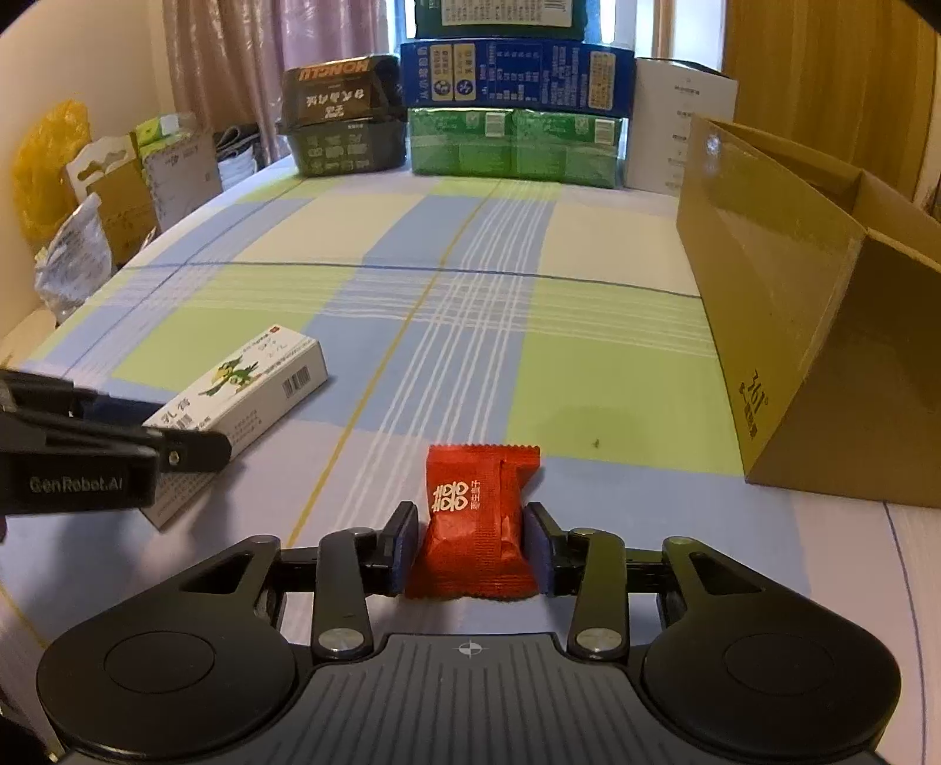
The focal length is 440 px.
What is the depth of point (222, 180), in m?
1.195
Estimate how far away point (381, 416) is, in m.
0.218
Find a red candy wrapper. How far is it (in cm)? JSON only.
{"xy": [477, 518], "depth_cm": 13.4}
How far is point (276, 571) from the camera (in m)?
0.080
